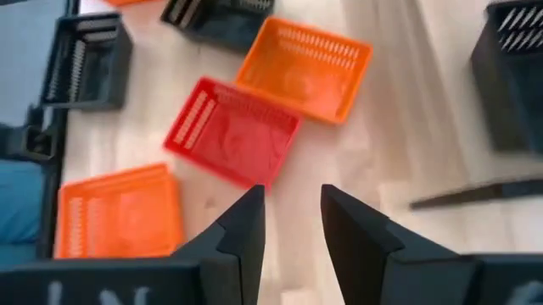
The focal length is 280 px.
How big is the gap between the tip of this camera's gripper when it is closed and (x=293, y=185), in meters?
0.268

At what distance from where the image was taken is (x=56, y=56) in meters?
0.426

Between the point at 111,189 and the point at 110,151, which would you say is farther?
the point at 110,151

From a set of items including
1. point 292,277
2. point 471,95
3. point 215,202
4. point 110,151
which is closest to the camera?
point 471,95

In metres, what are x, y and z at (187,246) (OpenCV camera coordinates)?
(-0.019, 0.021, 0.061)

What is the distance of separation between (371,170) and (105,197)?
381 millimetres

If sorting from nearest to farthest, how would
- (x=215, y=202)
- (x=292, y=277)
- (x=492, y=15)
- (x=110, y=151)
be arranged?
(x=492, y=15)
(x=292, y=277)
(x=215, y=202)
(x=110, y=151)

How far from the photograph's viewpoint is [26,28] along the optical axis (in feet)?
5.282

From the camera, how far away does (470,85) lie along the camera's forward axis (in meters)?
0.229

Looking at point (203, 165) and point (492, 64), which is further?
point (203, 165)

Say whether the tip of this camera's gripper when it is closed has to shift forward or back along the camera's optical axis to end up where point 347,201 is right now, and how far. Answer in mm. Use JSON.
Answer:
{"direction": "back", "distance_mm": 19}

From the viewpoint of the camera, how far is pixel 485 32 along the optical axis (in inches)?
7.86

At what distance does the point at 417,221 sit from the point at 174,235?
0.302 meters

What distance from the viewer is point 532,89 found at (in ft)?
0.744

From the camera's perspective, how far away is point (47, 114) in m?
0.439

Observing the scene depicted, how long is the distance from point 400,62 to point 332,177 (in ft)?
0.644

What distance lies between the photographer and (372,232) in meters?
0.068

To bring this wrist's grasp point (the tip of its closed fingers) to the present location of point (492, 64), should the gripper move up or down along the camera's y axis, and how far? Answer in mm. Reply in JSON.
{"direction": "up", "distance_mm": 82}

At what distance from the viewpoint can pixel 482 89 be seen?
8.53 inches

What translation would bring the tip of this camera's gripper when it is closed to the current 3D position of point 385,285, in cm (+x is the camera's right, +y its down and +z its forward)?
(1.6, 1.2, -4.7)

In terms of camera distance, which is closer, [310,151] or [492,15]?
[492,15]

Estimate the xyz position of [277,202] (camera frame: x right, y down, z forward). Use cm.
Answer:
(0.9, 6.8, 37.3)

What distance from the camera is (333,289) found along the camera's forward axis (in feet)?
1.108

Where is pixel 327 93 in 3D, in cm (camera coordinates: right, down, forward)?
(8.2, -8.6, 39.9)

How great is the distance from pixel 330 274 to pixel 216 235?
1.048 ft

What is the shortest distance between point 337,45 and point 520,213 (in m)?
0.306

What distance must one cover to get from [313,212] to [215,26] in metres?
0.335
